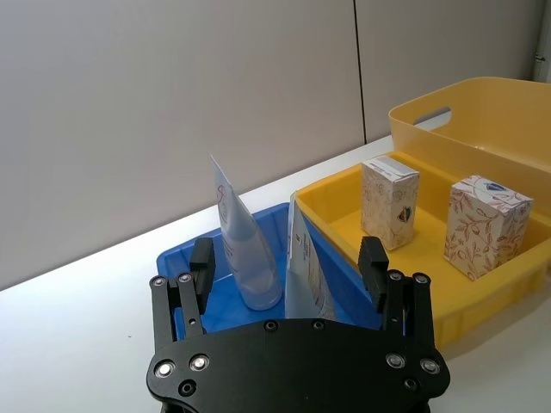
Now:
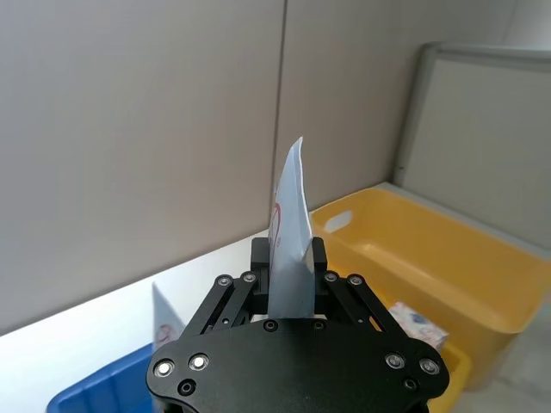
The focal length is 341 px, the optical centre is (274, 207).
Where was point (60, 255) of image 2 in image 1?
[173, 167]
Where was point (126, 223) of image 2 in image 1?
[220, 139]
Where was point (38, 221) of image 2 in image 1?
[152, 138]
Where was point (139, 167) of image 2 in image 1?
[221, 86]
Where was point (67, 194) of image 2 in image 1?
[168, 113]
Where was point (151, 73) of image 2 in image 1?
out of view
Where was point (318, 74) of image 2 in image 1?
out of view
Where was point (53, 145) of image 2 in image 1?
[150, 72]
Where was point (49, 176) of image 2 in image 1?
[152, 99]
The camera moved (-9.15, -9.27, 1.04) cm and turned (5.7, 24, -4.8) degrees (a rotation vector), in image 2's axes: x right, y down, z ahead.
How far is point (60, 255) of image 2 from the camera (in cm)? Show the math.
Match in image 1: (173, 167)
Lens distortion: small
Without the rotation = (173, 167) rotated by (-5.7, -24, 4.8) degrees = (-11, 178)
Disparity in y = 178 - 255 = -77 px
Pixels from centre = 178 - 207 = -29 px
Depth = (focal length · move down - pixels from centre · move ahead) / disparity = (341 · (-9.27) - (-29) · 1.04) / (-77) = (-3161.07 - (-30.16)) / (-77) = -3130.91 / (-77) = 40.7 cm
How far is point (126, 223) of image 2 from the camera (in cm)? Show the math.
Match in image 1: (220, 139)
Lens distortion: small
Without the rotation = (220, 139) rotated by (-5.7, -24, 4.8) degrees = (61, 154)
Disparity in y = 154 - 223 = -69 px
Pixels from centre = 154 - 207 = -53 px
Depth = (focal length · move down - pixels from centre · move ahead) / disparity = (341 · (-9.27) - (-53) · 1.04) / (-69) = (-3161.07 - (-55.12)) / (-69) = -3105.95 / (-69) = 45.0 cm
